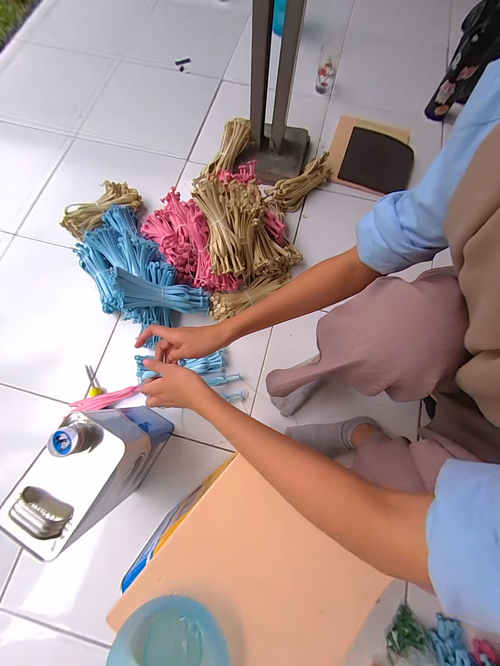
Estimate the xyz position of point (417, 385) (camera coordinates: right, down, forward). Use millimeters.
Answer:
(152, 48, 221)

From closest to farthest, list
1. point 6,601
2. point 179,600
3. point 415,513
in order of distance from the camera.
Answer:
1. point 415,513
2. point 179,600
3. point 6,601

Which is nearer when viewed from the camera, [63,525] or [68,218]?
[63,525]

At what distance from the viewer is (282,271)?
0.66 metres

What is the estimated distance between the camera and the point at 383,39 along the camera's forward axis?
93.3cm

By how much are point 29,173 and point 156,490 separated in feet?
4.33

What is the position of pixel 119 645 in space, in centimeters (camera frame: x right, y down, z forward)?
(-14.8, 35.5, 27.5)

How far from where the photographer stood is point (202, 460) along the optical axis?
1.814ft

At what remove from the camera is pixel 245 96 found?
870 millimetres

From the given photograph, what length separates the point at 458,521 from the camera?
14.8 centimetres

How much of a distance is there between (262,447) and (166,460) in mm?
420

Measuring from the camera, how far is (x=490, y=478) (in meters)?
0.15

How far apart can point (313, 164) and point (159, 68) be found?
2.346ft

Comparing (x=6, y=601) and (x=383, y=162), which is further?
(x=383, y=162)

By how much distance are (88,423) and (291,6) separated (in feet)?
2.61

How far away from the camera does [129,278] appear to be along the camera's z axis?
52.3cm

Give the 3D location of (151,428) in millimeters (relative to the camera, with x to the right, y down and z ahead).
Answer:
(-216, 209, 531)

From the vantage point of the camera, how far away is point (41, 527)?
30.8 centimetres

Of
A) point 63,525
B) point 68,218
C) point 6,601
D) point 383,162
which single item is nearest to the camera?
point 63,525

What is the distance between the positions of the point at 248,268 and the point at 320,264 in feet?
0.89

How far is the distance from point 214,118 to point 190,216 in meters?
0.61

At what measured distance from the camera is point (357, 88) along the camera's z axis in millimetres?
960

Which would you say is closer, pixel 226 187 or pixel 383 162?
pixel 226 187
